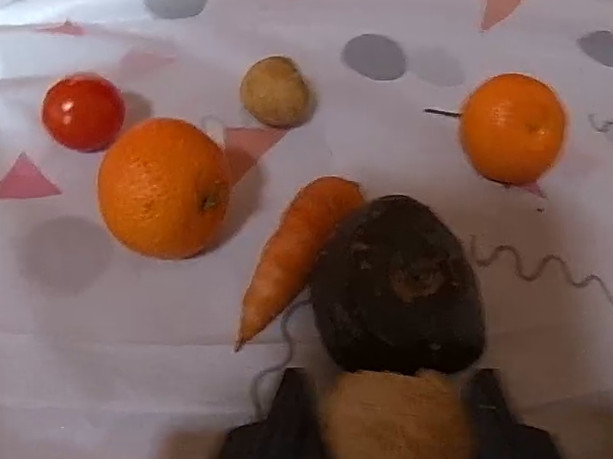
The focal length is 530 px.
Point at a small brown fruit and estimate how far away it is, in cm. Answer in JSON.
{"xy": [273, 88], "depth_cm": 17.8}
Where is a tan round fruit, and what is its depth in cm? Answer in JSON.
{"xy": [394, 430], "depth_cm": 10.3}
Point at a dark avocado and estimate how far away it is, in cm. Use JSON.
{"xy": [398, 284], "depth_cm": 12.8}
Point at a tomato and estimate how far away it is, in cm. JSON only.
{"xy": [81, 111], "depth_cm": 15.1}
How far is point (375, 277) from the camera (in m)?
0.126
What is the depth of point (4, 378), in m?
0.107
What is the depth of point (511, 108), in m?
0.177
